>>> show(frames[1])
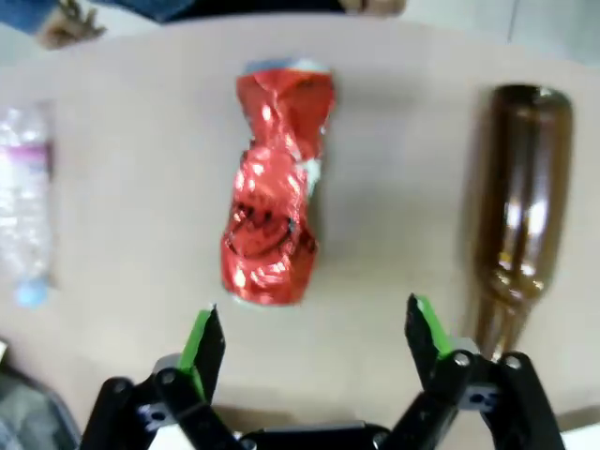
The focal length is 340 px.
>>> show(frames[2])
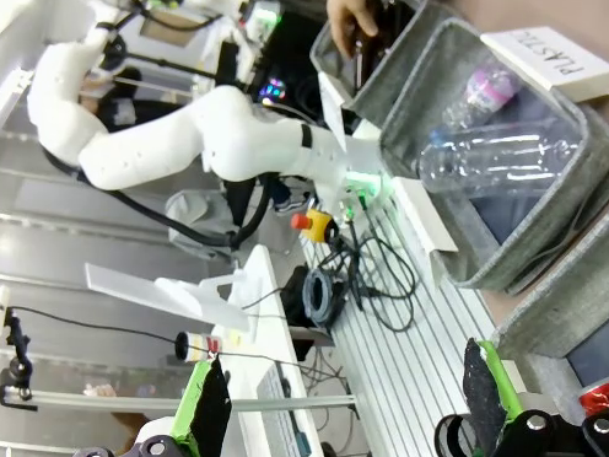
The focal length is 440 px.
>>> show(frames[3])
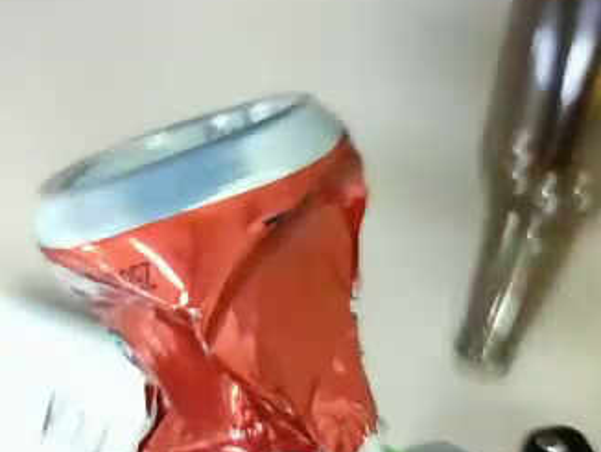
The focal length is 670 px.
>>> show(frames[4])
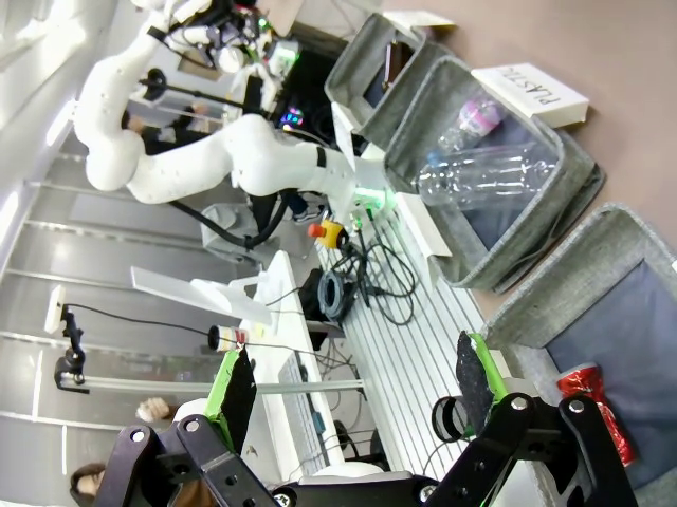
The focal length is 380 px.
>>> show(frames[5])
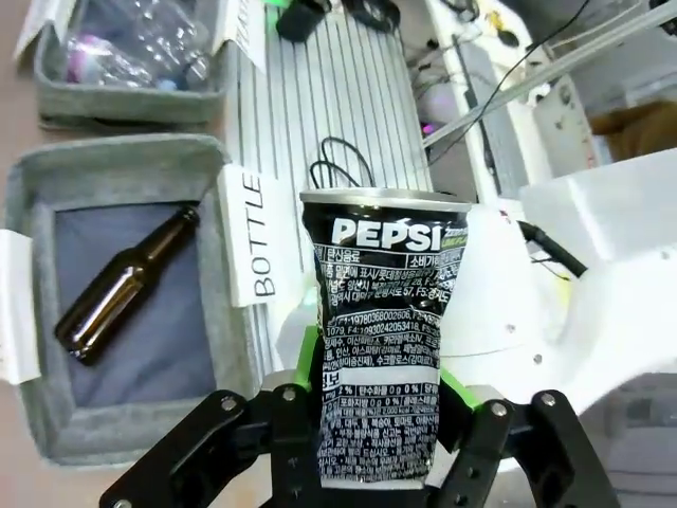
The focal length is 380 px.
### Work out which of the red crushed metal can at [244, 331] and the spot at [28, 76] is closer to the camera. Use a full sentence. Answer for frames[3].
Of the red crushed metal can at [244, 331] and the spot at [28, 76], the shallower in depth is the red crushed metal can at [244, 331].

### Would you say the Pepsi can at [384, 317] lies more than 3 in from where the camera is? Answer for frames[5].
Yes

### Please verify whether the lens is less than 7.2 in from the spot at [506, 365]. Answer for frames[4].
No

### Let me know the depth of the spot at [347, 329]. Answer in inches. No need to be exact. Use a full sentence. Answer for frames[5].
Along the camera's viewing axis, the spot at [347, 329] is 4 in out.

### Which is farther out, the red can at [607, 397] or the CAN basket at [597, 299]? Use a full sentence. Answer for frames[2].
Between the CAN basket at [597, 299] and the red can at [607, 397], the one that lies farther from the camera is the CAN basket.

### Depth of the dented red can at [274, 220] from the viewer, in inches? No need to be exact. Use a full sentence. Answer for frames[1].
The dented red can at [274, 220] is at a depth of 7 in.

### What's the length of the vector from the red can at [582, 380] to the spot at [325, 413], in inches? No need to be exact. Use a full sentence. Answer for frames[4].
The 3D distance between the red can at [582, 380] and the spot at [325, 413] comes to 27 in.

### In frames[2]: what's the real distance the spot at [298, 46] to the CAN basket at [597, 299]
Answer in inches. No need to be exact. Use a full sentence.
The distance of the spot at [298, 46] from the CAN basket at [597, 299] is about 67 in.

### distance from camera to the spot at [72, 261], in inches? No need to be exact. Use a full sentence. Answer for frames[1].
By my estimate, the spot at [72, 261] is 10 in from the camera.

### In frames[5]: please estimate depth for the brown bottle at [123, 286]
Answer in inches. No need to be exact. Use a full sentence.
The estimated depth of the brown bottle at [123, 286] from the camera is 13 in.

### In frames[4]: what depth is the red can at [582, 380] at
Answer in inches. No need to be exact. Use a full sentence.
From the lens, the red can at [582, 380] is about 13 in away.

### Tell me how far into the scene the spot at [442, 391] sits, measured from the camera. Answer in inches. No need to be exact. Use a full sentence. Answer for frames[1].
The photo places the spot at [442, 391] at a depth of 3 in.

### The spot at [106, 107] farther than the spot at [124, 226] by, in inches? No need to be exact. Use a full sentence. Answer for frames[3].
Relative to the camera, the spot at [106, 107] is deeper than the spot at [124, 226] by 9 in.

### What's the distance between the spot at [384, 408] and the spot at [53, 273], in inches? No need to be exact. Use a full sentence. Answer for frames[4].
The segment joining the spot at [384, 408] and the spot at [53, 273] has a length of 111 in.

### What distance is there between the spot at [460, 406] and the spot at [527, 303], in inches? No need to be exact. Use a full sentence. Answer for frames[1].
From the spot at [460, 406] to the spot at [527, 303] it is 4 in.

